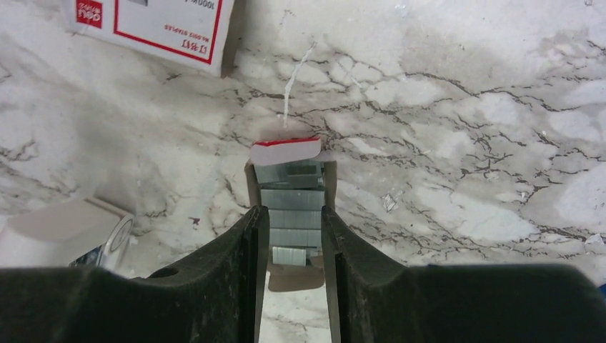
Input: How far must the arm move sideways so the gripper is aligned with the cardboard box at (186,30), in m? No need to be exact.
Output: left: 0.04
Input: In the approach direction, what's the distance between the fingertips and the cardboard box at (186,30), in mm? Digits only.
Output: 44
